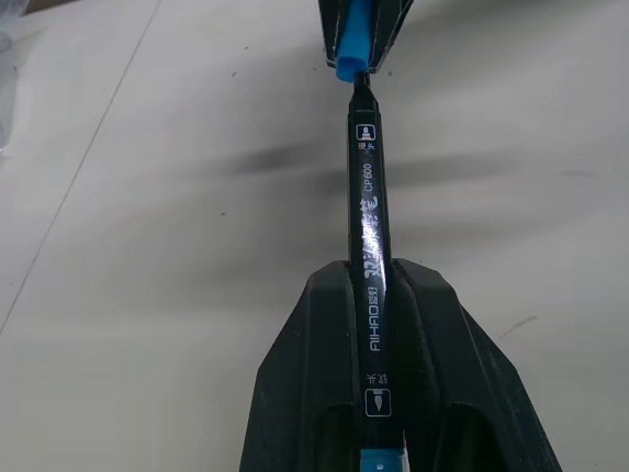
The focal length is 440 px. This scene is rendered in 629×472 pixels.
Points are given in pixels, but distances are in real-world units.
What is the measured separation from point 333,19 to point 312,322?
87 millimetres

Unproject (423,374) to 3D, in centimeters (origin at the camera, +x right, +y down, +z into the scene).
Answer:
(1.6, 2.1, 6.4)

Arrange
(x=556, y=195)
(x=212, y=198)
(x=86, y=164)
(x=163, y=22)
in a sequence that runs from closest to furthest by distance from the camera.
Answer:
(x=556, y=195) → (x=212, y=198) → (x=86, y=164) → (x=163, y=22)

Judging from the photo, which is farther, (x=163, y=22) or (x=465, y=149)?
(x=163, y=22)

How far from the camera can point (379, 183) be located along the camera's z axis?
10.2 centimetres

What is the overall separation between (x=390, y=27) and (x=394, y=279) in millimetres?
73

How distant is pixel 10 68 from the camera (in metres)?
0.38

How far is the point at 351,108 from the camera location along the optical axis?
112 mm

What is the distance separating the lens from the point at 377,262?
0.301 ft

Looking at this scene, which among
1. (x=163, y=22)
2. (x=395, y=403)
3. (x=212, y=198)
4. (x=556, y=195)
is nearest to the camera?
(x=395, y=403)

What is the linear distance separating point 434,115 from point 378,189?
0.393 feet

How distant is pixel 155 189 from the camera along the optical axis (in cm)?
24.9

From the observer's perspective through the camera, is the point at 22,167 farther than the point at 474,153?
Yes

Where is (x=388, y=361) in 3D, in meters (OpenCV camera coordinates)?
(0.014, 0.024, 0.080)

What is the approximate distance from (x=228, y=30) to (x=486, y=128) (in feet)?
0.70

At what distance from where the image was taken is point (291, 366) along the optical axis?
0.07 metres

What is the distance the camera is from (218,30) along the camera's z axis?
323mm

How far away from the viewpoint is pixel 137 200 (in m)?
0.25

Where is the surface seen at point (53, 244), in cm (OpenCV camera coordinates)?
(-15.2, 0.5, 25.5)

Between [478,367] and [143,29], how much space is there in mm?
397

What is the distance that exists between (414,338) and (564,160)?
140 mm

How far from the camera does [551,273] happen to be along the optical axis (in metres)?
0.15

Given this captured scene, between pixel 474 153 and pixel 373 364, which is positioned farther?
pixel 474 153
